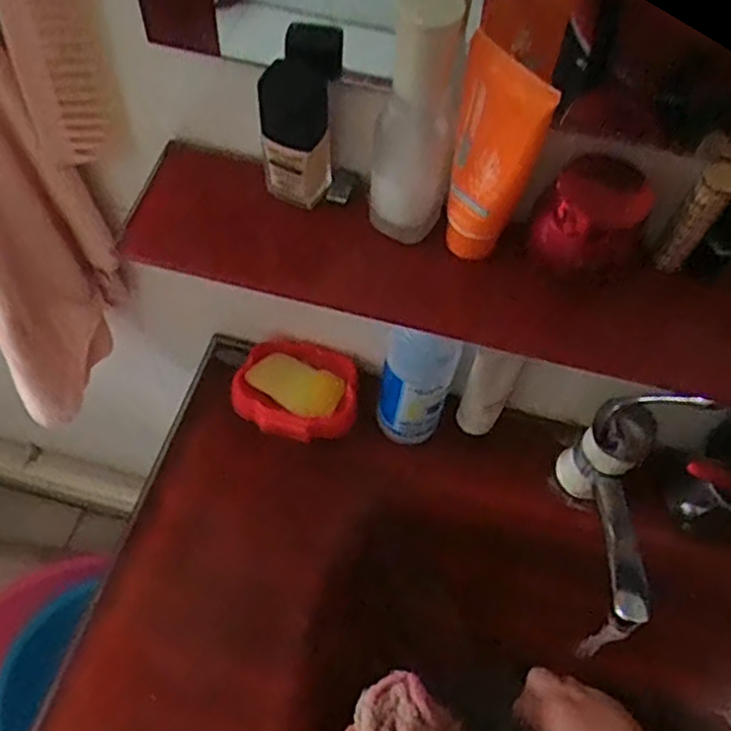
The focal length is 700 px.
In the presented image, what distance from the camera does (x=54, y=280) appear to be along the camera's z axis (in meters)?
0.621

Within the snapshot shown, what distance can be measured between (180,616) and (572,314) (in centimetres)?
41.9

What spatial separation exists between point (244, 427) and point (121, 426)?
1.905 feet

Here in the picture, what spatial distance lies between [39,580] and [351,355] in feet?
3.040

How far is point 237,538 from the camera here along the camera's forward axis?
67.3cm

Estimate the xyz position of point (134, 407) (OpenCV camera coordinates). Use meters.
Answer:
(-0.387, 0.070, 1.177)

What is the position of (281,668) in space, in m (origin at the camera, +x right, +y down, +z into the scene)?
(-0.076, 0.272, 0.631)

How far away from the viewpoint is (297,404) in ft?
2.323

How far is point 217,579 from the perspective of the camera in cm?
64.7

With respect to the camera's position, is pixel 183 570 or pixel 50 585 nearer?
pixel 183 570

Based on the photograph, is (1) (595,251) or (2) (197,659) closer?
(1) (595,251)

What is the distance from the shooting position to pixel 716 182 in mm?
392

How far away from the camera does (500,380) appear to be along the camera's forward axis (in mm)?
616

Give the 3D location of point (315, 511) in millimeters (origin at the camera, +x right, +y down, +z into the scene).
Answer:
(-49, 144, 692)

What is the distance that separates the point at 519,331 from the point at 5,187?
402mm

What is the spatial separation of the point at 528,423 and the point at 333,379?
203mm

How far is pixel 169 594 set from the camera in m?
0.621

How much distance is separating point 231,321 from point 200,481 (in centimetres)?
16.7

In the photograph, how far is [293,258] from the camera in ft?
1.801

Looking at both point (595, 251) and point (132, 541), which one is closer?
point (595, 251)

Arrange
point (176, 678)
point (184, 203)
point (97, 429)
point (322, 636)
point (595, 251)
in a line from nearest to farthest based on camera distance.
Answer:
1. point (595, 251)
2. point (184, 203)
3. point (176, 678)
4. point (322, 636)
5. point (97, 429)

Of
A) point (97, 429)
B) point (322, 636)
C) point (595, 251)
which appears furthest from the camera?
point (97, 429)

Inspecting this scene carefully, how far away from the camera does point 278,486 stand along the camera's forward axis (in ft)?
2.288
